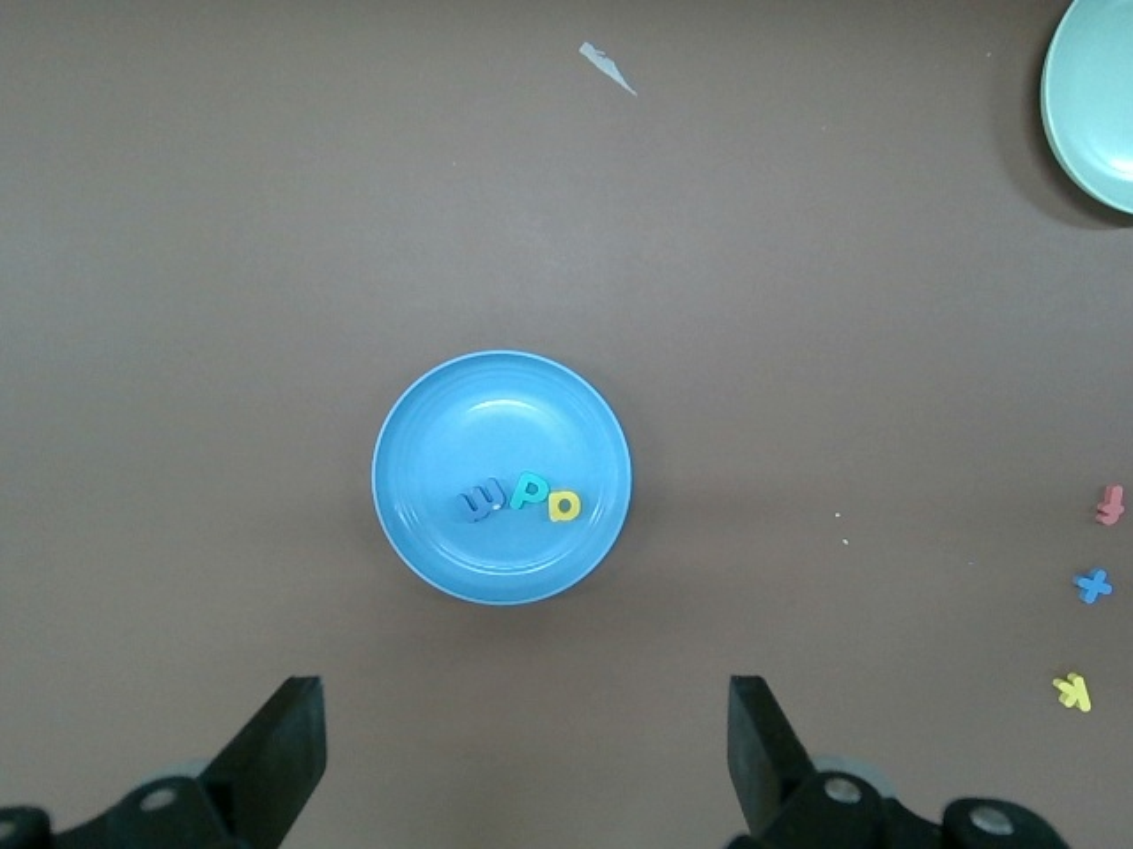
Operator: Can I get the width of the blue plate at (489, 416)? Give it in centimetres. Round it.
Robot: 20
